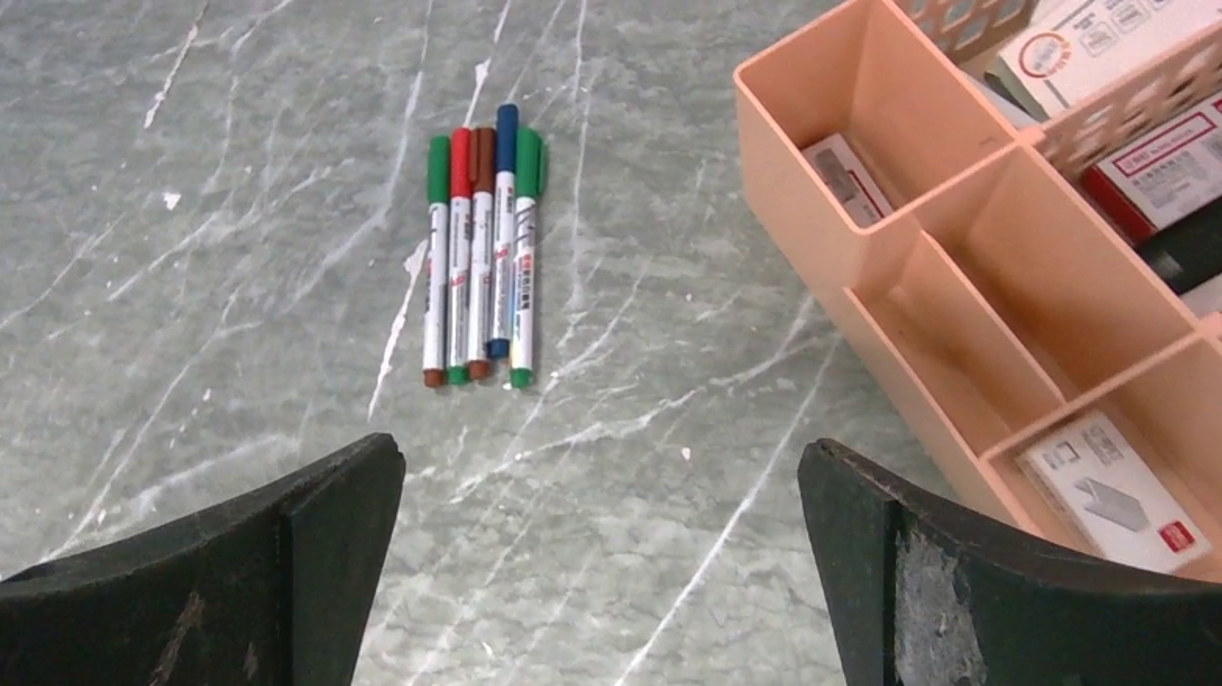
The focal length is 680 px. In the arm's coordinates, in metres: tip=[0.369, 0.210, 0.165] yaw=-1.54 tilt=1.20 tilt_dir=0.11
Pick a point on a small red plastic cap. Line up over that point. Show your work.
Small red plastic cap: pixel (459, 133)
Going straight down, the gripper lands at: (686, 525)
Error right in the picture ≈ -0.114 m
Error up in the picture ≈ 0.209 m
Picture right, in the arm's axes = (cos(yaw), sin(yaw)) = (cos(-1.54), sin(-1.54)) = (0.031, -1.000)
Picture up, in the arm's axes = (-sin(yaw), cos(yaw)) = (1.000, 0.031)
Move = error right × picture right + error up × picture up = -0.114 × (0.031, -1.000) + 0.209 × (1.000, 0.031) = (0.205, 0.120) m
New position = tip + move = (0.369, 0.210) + (0.205, 0.120) = (0.574, 0.330) m
Distance to move = √(0.205² + 0.120²) = 0.238 m
Lined up before the move (within 0.02 m)? 0.238 ≥ 0.02, so no
